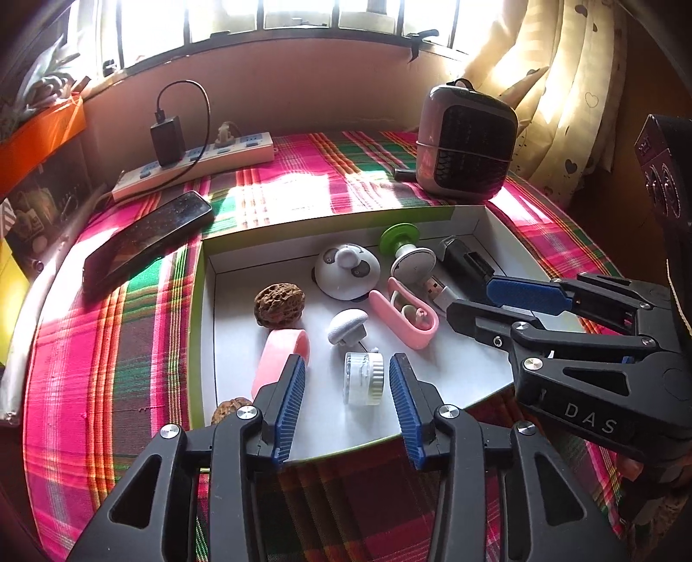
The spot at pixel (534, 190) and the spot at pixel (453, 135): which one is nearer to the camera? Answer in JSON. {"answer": "spot at pixel (453, 135)"}
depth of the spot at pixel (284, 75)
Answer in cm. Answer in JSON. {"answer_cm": 35.5}
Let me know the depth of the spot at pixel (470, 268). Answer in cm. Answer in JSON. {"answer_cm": 17.7}
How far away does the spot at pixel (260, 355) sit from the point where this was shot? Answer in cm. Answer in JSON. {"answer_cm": 15.0}
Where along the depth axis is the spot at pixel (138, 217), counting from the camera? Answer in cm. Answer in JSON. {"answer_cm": 24.6}
